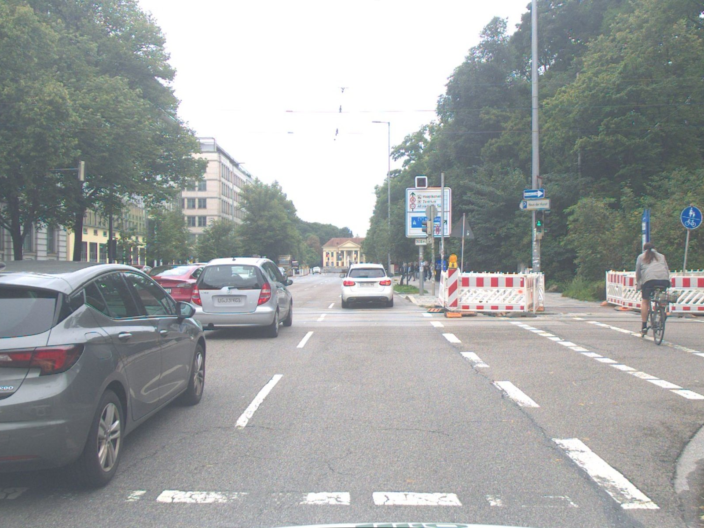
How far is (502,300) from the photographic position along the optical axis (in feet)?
77.9

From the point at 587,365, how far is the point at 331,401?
4.74 meters

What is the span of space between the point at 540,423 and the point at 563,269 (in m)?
32.4

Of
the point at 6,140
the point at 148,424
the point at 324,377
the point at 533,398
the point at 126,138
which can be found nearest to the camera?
the point at 148,424

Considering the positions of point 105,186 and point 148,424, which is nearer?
point 148,424

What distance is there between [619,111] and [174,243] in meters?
39.1

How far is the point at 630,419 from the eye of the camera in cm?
705

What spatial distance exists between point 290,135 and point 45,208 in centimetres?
2354

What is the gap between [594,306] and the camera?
908 inches

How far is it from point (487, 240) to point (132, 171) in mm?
19780

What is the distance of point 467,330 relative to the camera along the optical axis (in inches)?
619

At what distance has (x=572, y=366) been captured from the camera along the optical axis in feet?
34.9

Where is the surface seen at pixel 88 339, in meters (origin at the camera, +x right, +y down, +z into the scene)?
(-1.68, 0.46, 4.60)

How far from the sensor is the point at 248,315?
13.6m

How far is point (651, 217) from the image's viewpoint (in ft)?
84.1

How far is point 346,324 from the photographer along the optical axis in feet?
58.2

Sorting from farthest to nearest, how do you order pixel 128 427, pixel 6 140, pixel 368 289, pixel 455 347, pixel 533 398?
pixel 6 140, pixel 368 289, pixel 455 347, pixel 533 398, pixel 128 427

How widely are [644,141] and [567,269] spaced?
802cm

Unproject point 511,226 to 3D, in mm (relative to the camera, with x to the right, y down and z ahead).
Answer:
(8862, -1995, 39119)

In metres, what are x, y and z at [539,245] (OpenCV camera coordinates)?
(10.21, -0.95, 38.34)

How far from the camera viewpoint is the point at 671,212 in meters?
26.4

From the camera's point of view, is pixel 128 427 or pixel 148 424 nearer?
pixel 128 427
